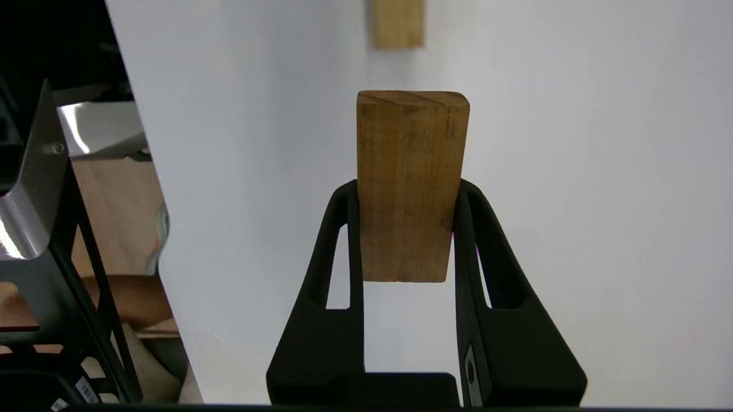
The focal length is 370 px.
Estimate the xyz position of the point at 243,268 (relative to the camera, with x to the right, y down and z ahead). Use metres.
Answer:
(-0.124, 0.061, 0.370)

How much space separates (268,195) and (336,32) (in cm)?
15.0

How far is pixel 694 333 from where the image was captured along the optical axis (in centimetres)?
41.5

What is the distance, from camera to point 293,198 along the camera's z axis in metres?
0.337

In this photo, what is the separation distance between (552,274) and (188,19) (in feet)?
1.312

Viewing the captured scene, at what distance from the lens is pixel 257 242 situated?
357mm

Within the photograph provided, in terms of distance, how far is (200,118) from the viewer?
30.5cm

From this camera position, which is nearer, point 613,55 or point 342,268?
point 613,55

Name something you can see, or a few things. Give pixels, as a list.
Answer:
- flat tan wooden rectangular slab [410,182]

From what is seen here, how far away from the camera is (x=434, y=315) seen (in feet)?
1.306

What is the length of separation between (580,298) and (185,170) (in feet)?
1.357

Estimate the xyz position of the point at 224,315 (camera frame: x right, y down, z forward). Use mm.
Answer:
(-154, 116, 395)

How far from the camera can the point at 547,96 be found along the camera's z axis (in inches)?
11.86

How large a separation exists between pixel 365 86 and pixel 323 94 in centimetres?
3.4

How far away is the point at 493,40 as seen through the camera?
28.2cm

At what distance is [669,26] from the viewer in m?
0.280

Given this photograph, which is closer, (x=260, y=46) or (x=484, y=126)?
(x=260, y=46)

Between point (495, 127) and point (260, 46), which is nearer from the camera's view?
point (260, 46)
